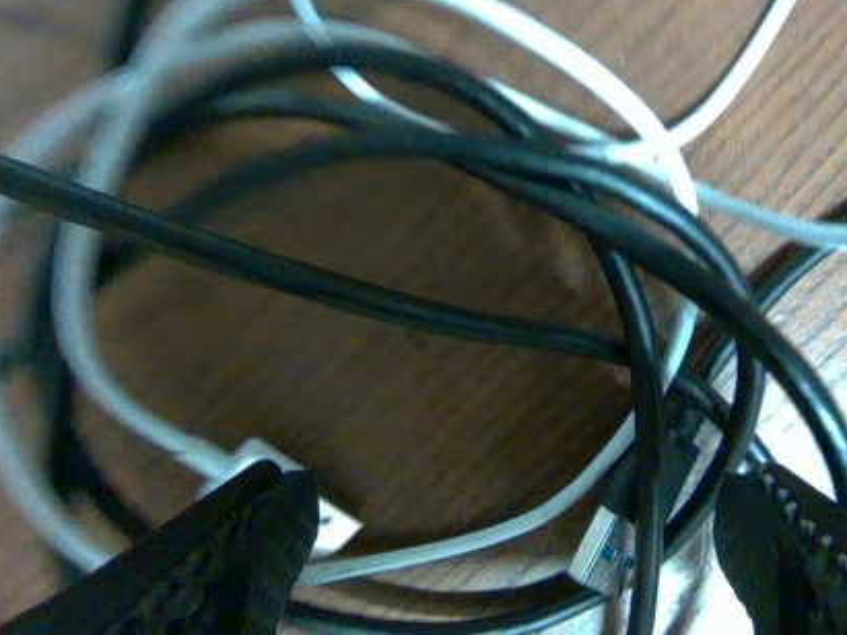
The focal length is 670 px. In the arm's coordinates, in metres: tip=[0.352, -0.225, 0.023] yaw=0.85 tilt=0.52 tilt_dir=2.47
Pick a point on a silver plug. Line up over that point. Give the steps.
Silver plug: pixel (602, 551)
Spot straight below the gripper: (519, 453)
Offset right in the image ≈ 0.015 m
Offset up in the image ≈ -0.015 m
Image right, in the arm's axes = (cos(yaw), sin(yaw)) = (cos(0.85), sin(0.85)) = (0.660, 0.751)
Image up, in the arm's axes = (-sin(yaw), cos(yaw)) = (-0.751, 0.660)
Move = offset right × image right + offset up × image up = 0.015 × (0.660, 0.751) + (-0.015) × (-0.751, 0.660) = (0.021, 0.001) m
Goal = tip + move = (0.352, -0.225) + (0.021, 0.001) = (0.373, -0.224) m
Length of the move = √(0.021² + 0.001²) = 0.021 m
Lined up already (within 0.02 m)? 0.021 ≥ 0.02, so no
